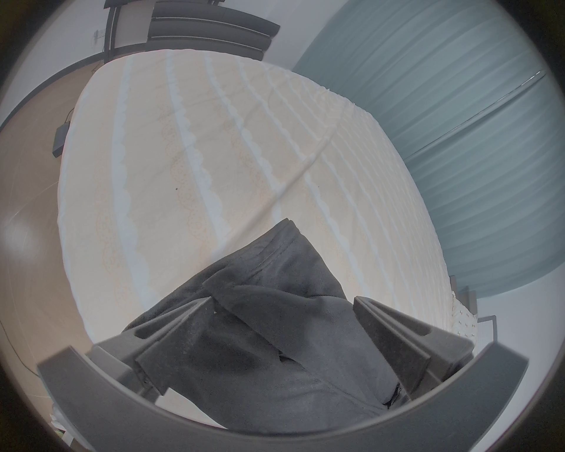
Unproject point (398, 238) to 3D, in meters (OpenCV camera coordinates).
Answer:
(0.294, 0.031, 0.328)

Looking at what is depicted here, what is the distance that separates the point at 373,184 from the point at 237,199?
343 millimetres

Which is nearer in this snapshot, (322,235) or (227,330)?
(227,330)

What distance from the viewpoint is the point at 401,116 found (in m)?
0.918

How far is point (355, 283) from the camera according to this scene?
0.195 m

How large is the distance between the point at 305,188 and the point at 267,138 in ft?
0.310

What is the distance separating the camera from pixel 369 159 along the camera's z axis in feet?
1.326

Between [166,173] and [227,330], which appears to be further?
[166,173]

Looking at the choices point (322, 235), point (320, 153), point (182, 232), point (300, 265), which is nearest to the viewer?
point (182, 232)

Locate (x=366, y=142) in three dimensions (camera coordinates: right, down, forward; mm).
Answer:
(303, -300, 464)

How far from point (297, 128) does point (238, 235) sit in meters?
0.235

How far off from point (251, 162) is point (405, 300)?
412 mm

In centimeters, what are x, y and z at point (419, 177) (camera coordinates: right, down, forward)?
(120.2, -42.2, 101.8)

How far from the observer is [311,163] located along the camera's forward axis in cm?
23.1

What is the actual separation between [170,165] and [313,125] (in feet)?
0.954

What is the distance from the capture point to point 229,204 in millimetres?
143

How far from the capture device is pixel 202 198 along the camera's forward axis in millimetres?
131

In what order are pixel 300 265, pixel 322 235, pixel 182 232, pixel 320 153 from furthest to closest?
1. pixel 320 153
2. pixel 322 235
3. pixel 300 265
4. pixel 182 232

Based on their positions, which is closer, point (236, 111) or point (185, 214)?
point (185, 214)

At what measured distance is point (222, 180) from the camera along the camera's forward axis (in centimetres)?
14.7

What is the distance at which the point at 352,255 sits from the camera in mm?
209

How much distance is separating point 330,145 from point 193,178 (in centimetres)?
27.5

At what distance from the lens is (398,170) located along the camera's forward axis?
2.029ft
